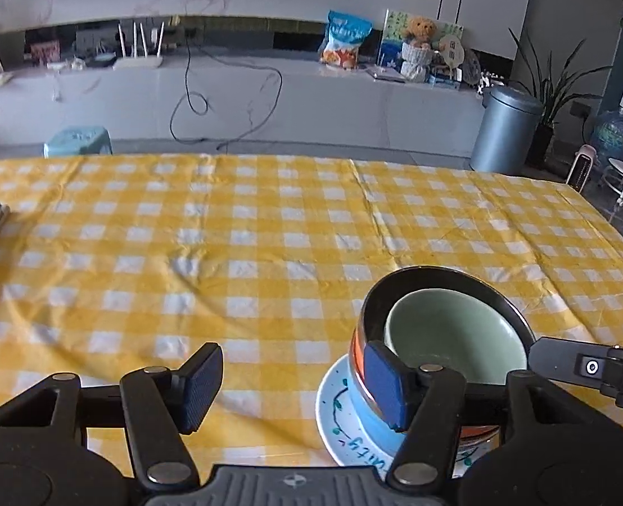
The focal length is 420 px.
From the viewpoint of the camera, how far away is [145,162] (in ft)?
2.007

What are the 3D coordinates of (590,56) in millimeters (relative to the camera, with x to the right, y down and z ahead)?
(1626, -1126, 1837)

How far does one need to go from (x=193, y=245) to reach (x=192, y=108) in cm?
125.8

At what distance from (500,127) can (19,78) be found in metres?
2.036

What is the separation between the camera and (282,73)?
1.529 metres

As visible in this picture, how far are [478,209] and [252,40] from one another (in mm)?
1454

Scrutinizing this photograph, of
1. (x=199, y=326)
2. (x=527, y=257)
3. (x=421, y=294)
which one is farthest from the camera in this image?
(x=527, y=257)

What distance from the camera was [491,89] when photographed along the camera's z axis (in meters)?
1.600

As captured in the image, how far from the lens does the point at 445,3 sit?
1634 mm

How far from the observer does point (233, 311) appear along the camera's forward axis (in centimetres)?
39.7

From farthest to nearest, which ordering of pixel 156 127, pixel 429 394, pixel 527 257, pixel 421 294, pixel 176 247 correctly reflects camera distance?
1. pixel 156 127
2. pixel 527 257
3. pixel 176 247
4. pixel 421 294
5. pixel 429 394

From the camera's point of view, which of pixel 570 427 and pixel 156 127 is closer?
pixel 570 427

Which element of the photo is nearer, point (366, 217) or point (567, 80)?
point (366, 217)

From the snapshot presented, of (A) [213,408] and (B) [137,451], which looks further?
(A) [213,408]

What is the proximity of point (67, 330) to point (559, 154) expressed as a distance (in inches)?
98.54

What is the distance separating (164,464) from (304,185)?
56.3 centimetres

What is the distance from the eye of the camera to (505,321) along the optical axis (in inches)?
10.56

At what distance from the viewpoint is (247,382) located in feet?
1.102

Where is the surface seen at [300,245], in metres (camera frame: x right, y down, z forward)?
(-0.013, -0.009, 0.496)

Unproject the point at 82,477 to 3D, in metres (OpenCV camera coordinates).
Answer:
(-0.036, 0.036, 0.053)

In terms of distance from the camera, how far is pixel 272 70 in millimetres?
1528

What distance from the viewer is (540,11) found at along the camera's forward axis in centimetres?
168.8

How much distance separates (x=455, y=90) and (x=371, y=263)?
62.13 inches
